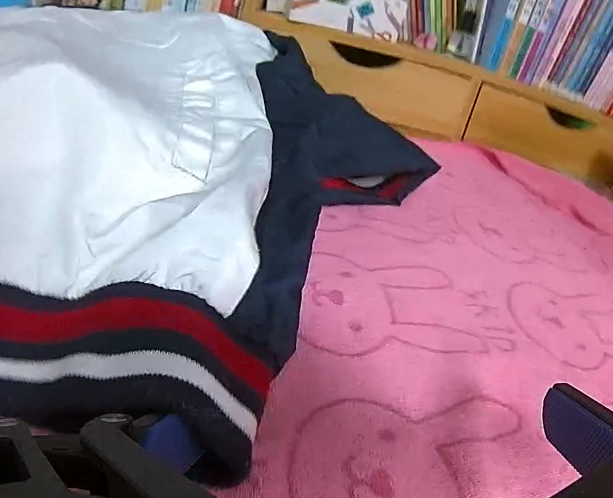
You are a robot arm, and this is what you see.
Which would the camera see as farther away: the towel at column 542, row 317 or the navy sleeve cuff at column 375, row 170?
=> the navy sleeve cuff
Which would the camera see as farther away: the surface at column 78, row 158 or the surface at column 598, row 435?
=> the surface at column 78, row 158
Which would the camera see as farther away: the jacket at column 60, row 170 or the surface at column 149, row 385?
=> the jacket at column 60, row 170
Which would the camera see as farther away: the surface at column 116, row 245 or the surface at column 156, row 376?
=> the surface at column 116, row 245
